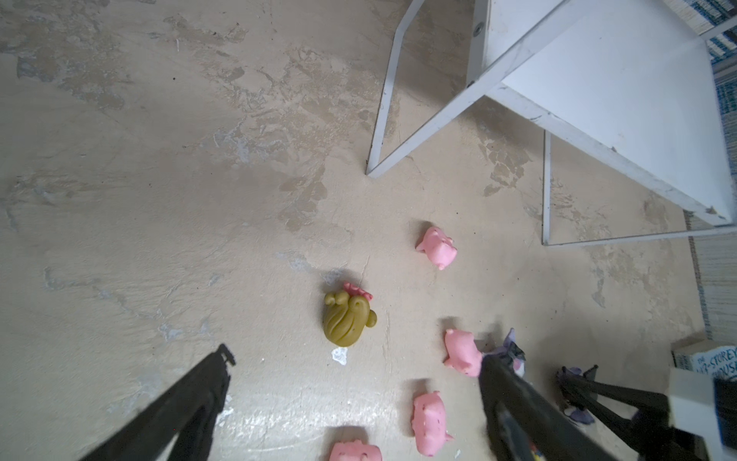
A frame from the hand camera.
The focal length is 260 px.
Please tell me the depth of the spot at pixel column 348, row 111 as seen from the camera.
Approximately 11.8 inches.
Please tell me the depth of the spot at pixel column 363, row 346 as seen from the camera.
Approximately 10.2 inches.
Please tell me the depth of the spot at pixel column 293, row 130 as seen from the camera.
Approximately 10.8 inches.
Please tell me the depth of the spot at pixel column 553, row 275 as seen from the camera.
Approximately 14.6 inches.
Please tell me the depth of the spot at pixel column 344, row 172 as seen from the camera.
Approximately 11.3 inches.
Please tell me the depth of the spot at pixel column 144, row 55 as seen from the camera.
Approximately 9.4 inches.
